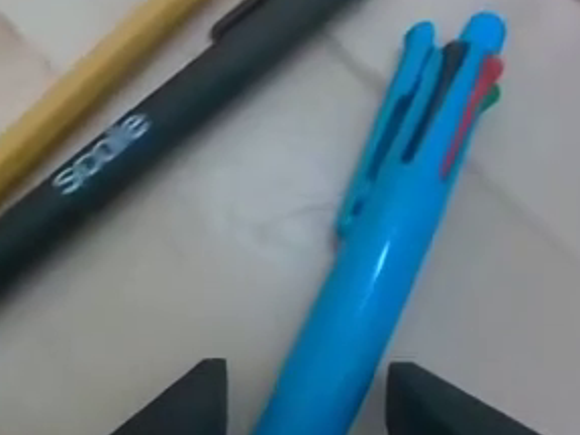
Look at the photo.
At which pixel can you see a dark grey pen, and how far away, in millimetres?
(x=63, y=179), 105 mm

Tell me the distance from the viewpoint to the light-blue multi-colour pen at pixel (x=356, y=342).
approx. 101 mm

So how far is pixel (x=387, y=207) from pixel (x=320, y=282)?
approx. 17 mm

